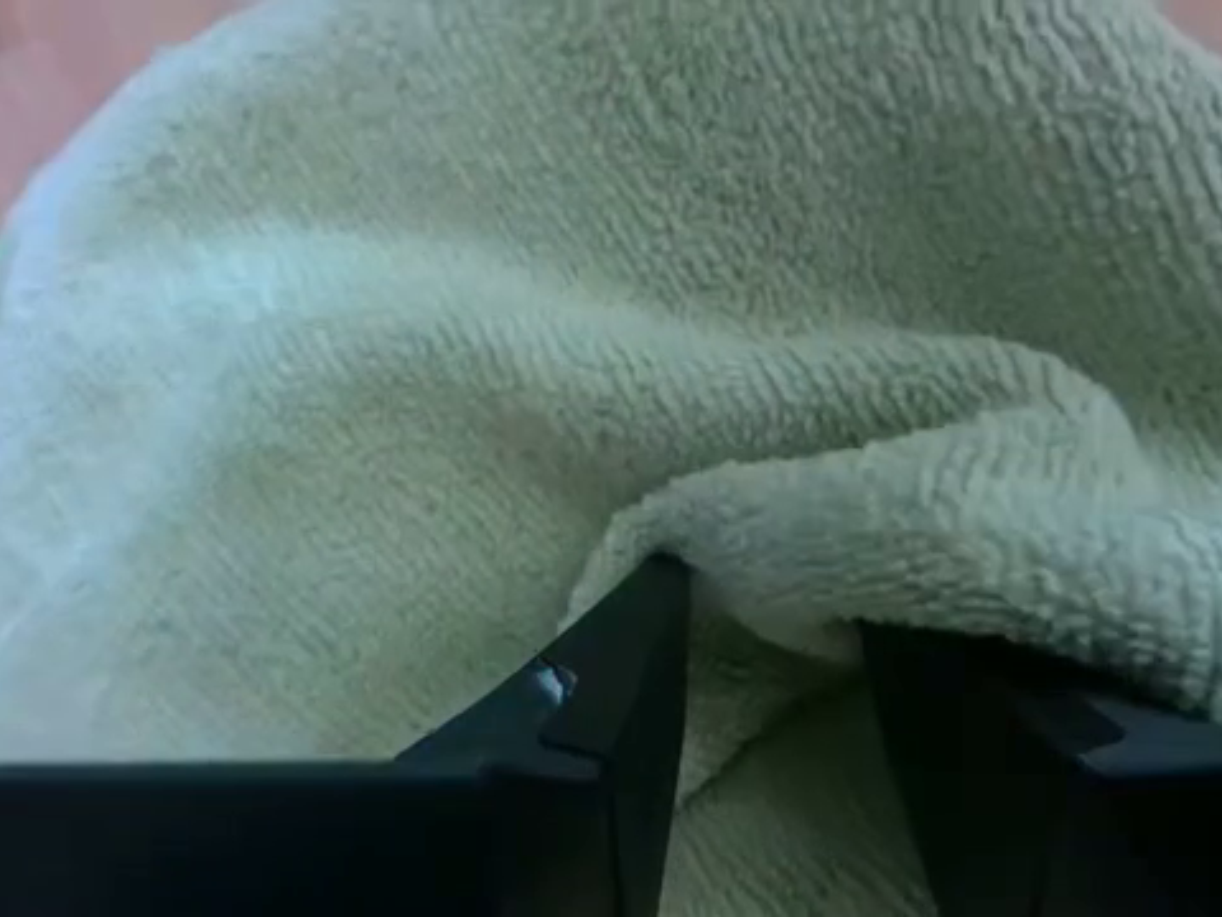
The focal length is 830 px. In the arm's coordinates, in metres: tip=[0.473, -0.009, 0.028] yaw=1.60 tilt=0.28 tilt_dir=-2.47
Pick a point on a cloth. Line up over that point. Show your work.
Cloth: at (887, 301)
Where the gripper would land: (797, 594)
Error right in the picture ~ 0.010 m
Error up in the picture ~ 0.038 m
Picture right, in the arm's axes = (cos(yaw), sin(yaw)) = (cos(1.60), sin(1.60)) = (-0.029, 1.000)
Picture up, in the arm's axes = (-sin(yaw), cos(yaw)) = (-1.000, -0.029)
Move = error right * picture right + error up * picture up = 0.010 * (-0.029, 1.000) + 0.038 * (-1.000, -0.029) = (-0.038, 0.009) m
Target = tip + move = (0.473, -0.009) + (-0.038, 0.009) = (0.435, 0.000) m
Length of the move = sqrt((-0.038)**2 + 0.009**2) = 0.039 m
Lined up before the move (within 0.02 m)? 0.039 >= 0.02, so no
